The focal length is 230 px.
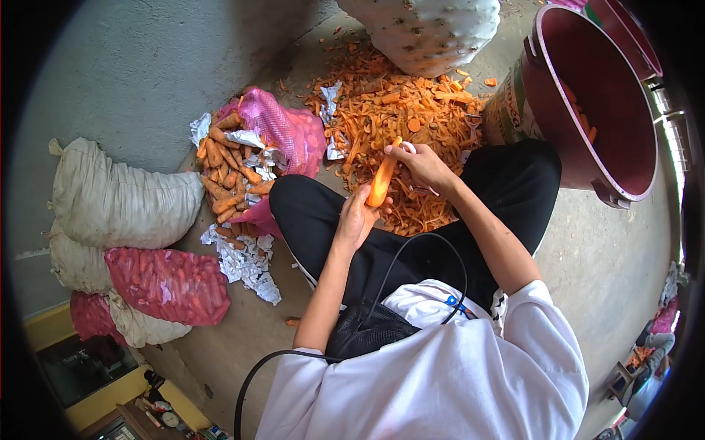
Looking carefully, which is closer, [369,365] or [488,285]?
[369,365]

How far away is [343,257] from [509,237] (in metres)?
0.278

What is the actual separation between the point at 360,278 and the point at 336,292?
0.059 metres

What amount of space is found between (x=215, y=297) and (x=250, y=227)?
38.9 cm

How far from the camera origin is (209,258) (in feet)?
3.055

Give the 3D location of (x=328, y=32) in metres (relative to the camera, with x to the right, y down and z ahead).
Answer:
(-0.113, -0.848, 0.750)

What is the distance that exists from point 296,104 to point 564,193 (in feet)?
3.820

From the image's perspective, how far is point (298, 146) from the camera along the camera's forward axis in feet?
1.962

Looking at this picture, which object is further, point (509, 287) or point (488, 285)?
point (488, 285)

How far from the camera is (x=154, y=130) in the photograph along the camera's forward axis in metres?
0.684

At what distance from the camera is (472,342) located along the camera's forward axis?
22.7 cm

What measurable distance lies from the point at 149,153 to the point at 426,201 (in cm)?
132.5

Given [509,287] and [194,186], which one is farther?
[194,186]

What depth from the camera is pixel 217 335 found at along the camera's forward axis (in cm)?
112.7

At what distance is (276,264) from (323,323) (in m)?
0.636

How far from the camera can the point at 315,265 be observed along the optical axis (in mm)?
428

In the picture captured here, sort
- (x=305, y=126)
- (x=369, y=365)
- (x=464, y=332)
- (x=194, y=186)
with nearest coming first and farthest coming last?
(x=464, y=332) → (x=369, y=365) → (x=305, y=126) → (x=194, y=186)

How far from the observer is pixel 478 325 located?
26.5 centimetres

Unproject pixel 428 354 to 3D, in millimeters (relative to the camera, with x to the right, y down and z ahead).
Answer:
(95, 170, 240)

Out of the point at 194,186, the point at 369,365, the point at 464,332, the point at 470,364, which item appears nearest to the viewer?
the point at 470,364

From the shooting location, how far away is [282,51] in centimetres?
80.6

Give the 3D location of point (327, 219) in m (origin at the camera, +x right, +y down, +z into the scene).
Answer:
(-0.050, -0.003, 0.432)

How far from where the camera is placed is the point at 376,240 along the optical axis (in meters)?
0.440
